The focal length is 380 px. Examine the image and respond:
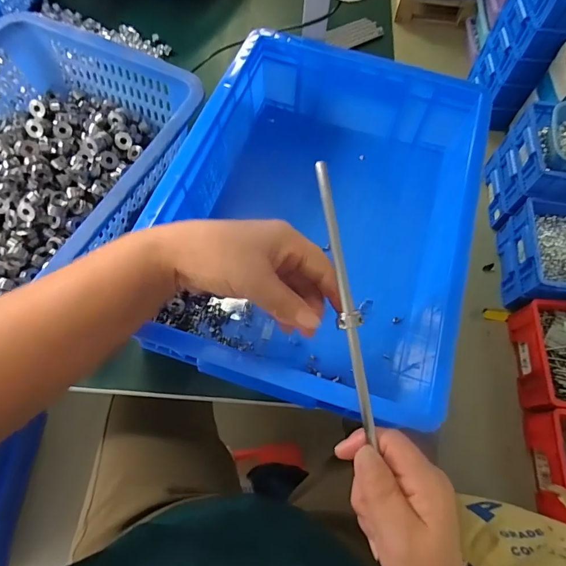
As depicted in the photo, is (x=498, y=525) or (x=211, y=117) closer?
(x=211, y=117)

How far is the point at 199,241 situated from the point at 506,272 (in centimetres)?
134.4

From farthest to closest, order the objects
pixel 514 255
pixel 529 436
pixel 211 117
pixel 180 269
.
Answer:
pixel 514 255 > pixel 529 436 > pixel 211 117 > pixel 180 269

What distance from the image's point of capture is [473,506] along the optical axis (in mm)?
861

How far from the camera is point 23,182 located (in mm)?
432

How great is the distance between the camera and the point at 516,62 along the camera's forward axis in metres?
1.37

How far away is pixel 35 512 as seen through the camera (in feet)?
3.59

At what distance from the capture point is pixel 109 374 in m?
0.41

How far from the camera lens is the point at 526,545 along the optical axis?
0.71 m

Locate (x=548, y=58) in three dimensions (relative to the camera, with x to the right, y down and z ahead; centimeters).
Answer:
(95.6, -81.0, 133.5)

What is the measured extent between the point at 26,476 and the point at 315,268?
1.08 metres

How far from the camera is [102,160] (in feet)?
1.47

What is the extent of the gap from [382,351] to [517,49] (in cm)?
153.7

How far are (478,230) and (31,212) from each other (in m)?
1.35

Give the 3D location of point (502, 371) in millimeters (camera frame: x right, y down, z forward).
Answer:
(694, 281, 1193)

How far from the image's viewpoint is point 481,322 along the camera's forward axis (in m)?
1.26

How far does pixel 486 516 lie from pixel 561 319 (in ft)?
2.18

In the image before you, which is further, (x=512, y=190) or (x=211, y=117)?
(x=512, y=190)

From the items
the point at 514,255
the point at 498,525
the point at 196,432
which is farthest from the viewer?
the point at 514,255

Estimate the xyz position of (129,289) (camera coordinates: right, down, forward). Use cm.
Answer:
(-10.3, 0.4, 26.1)

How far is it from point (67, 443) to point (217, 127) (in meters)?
1.12

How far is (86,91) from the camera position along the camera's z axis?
49.7 cm

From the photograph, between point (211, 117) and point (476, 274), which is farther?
point (476, 274)
